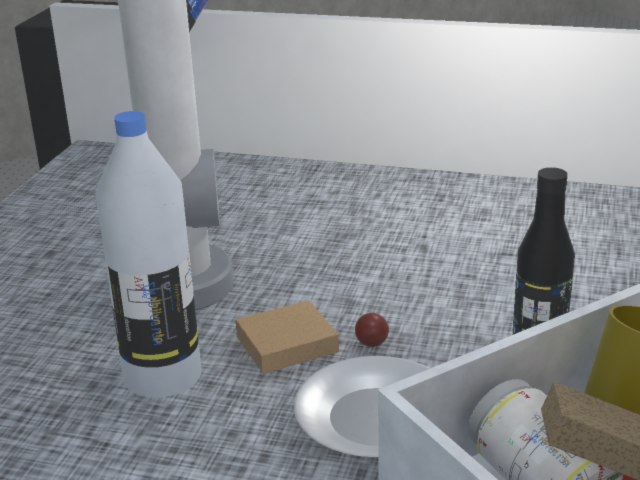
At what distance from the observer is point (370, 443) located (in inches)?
41.09

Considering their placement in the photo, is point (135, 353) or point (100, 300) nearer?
point (135, 353)

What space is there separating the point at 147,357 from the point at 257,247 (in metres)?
0.35

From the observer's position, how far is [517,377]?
39.79 inches

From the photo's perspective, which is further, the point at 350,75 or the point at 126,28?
the point at 350,75

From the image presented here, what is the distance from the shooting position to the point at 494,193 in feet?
5.08

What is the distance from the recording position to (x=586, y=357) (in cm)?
105.8

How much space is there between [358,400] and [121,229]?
310 mm

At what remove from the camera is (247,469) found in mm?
1021

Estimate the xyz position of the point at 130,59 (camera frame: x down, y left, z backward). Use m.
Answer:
(-0.202, 0.212, -1.156)

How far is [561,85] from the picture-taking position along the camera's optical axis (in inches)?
59.55

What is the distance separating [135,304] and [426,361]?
33.6 centimetres

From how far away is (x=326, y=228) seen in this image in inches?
57.81

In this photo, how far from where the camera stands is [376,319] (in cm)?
118.4

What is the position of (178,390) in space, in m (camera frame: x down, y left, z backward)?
(0.165, 0.155, -1.134)

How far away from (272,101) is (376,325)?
58.8 cm

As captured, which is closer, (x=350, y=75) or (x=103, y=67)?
(x=350, y=75)
